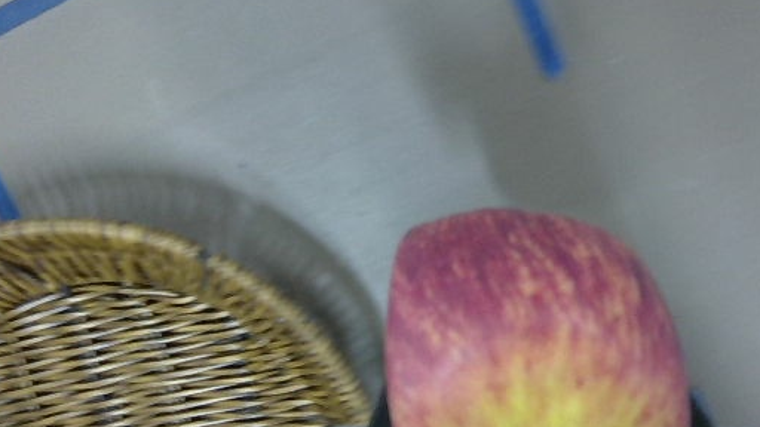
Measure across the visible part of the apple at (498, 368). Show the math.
Real size: about 5.1 cm
Endpoints: (386, 368), (683, 368)
Apparent size = 683 - 386 = 297 px
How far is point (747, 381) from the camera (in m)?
0.305
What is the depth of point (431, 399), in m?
0.109
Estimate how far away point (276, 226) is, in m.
0.294
